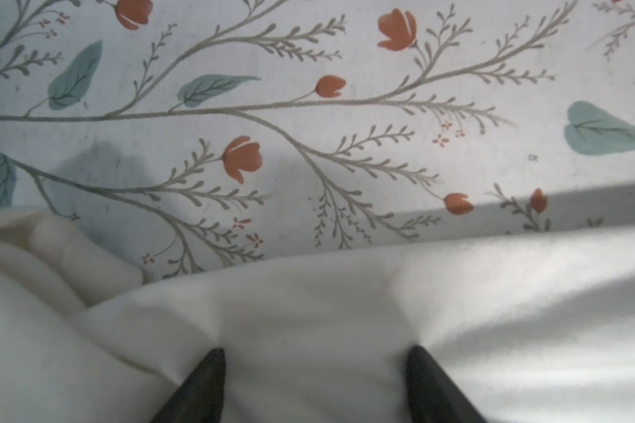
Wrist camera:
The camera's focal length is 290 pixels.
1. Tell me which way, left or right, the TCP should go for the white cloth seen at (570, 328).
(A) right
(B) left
A
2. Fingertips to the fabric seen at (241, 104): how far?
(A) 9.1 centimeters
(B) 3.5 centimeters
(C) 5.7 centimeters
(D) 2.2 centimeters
A
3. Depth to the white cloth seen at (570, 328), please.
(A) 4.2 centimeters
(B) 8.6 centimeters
B
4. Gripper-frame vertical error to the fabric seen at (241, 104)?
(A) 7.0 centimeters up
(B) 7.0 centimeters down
A
